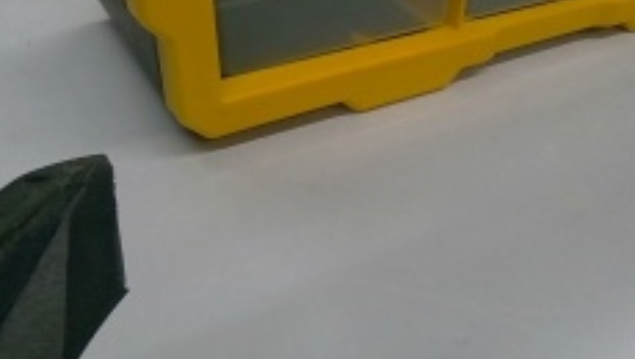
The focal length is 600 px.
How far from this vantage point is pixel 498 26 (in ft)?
0.931

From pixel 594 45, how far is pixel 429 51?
12.4 cm

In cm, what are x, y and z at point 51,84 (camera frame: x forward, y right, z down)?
(28.3, -12.3, -4.4)

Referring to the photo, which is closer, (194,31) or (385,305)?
(385,305)

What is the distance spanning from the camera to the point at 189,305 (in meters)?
0.183

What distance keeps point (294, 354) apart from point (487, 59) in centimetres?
18.5

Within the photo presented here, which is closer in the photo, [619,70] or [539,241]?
[539,241]

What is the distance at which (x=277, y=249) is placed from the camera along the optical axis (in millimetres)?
201

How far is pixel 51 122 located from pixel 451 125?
0.171 m

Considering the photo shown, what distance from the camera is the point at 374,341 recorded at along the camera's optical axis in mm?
173

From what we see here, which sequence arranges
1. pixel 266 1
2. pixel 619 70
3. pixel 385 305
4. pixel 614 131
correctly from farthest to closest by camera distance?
1. pixel 619 70
2. pixel 614 131
3. pixel 266 1
4. pixel 385 305

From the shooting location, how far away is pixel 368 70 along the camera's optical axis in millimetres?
252

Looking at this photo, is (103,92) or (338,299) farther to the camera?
(103,92)

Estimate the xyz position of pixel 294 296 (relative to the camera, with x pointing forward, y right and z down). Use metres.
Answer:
(0.186, -0.007, 0.036)

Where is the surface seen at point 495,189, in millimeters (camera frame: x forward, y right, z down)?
(228, 69, 4)

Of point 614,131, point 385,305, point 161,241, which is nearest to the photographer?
point 385,305

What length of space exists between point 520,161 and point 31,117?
0.678ft

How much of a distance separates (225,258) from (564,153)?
147 mm

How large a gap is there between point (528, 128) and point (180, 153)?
150 millimetres

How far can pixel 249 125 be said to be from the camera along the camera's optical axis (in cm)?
24.0

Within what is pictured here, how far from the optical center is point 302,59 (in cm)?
24.9

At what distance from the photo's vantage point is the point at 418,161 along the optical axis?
0.241m

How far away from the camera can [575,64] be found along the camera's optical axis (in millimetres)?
308
